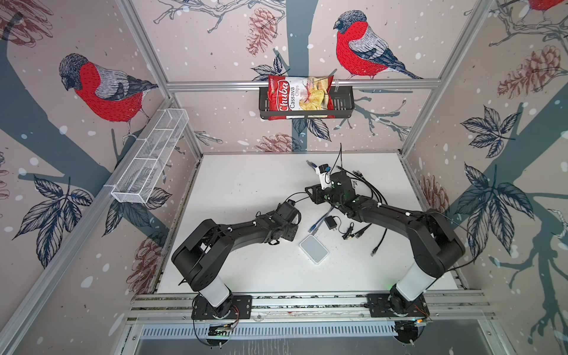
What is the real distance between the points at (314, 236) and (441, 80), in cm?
87.6
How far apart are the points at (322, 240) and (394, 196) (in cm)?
44.3
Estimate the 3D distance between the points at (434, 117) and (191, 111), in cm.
119.4
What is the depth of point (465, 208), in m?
0.844
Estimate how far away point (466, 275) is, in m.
0.848
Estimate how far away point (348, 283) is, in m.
0.803
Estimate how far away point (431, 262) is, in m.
0.467
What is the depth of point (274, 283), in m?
0.801
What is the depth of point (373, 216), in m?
0.616
